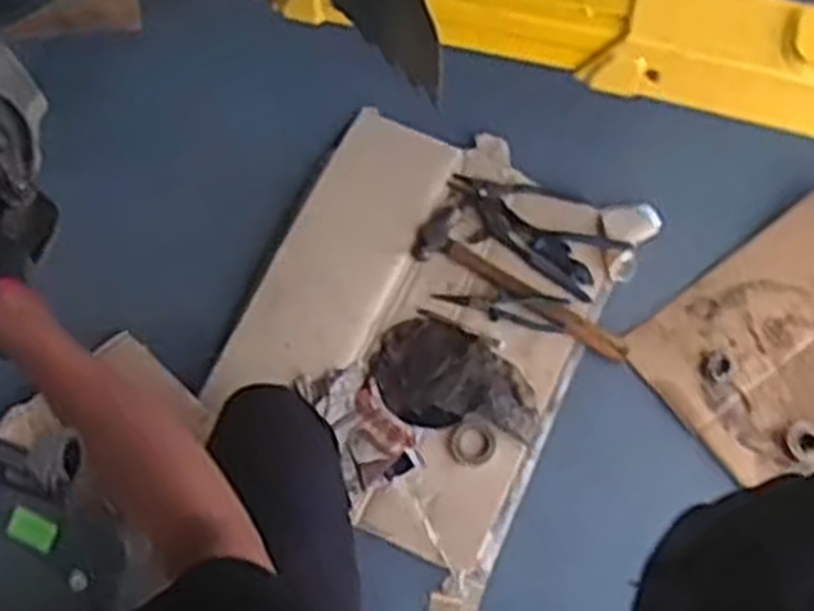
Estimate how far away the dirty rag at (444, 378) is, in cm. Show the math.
Opposite edges: (376, 346), (539, 431)
True size across the view ≈ 25.2 cm
Apparent size = √((539 − 376)² + (431 − 346)²) = 184 px
Focal length ≈ 990 px
Depth = focal length × true size / apparent size = 990 × 25.2 / 184 = 135.6 cm
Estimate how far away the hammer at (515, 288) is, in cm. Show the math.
Opposite edges: (416, 231), (626, 344)
True size across the view ≈ 33.7 cm
Apparent size = √((626 − 416)² + (344 − 231)²) = 238 px
Depth = focal length × true size / apparent size = 990 × 33.7 / 238 = 140.2 cm
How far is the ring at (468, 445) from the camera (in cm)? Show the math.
Opposite edges: (446, 442), (497, 442)
True size across the view ≈ 6.9 cm
Apparent size = 497 − 446 = 51 px
Depth = focal length × true size / apparent size = 990 × 6.9 / 51 = 133.9 cm
